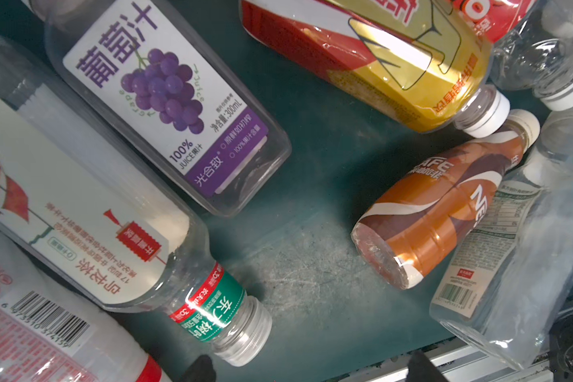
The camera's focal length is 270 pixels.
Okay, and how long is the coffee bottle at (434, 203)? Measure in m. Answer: The object referred to as the coffee bottle at (434, 203) is roughly 0.172m long.
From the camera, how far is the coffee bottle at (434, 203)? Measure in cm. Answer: The coffee bottle at (434, 203) has a depth from the camera of 18.5cm.
